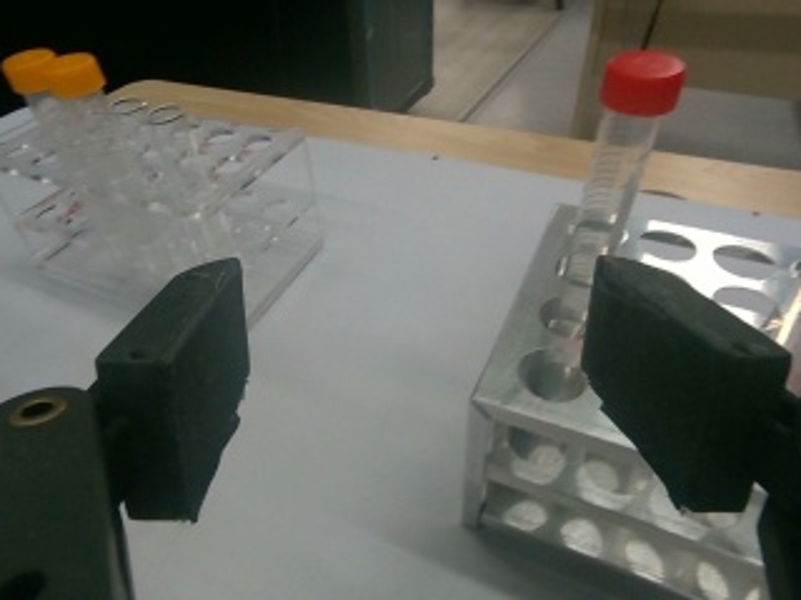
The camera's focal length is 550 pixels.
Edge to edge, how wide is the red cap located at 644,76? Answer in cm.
~2.0 centimetres
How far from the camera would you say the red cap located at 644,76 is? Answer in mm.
~145 millimetres
